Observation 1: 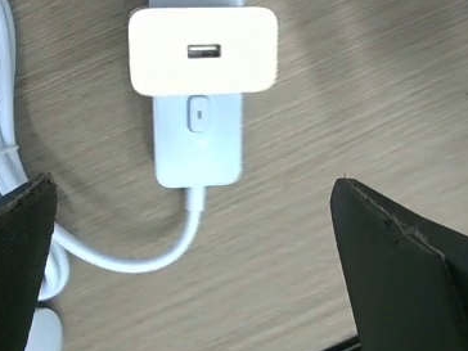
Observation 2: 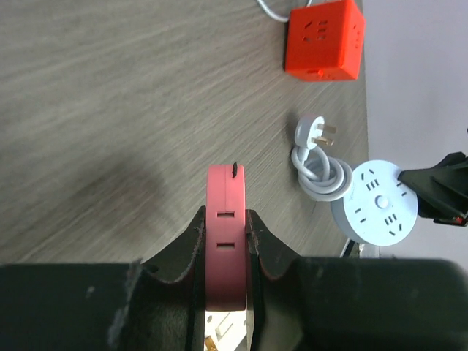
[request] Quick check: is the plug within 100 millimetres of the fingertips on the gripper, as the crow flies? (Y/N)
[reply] N
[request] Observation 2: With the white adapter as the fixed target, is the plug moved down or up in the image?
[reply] down
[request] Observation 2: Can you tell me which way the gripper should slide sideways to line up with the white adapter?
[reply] right
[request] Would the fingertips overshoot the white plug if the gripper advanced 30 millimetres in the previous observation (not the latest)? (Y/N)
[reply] N
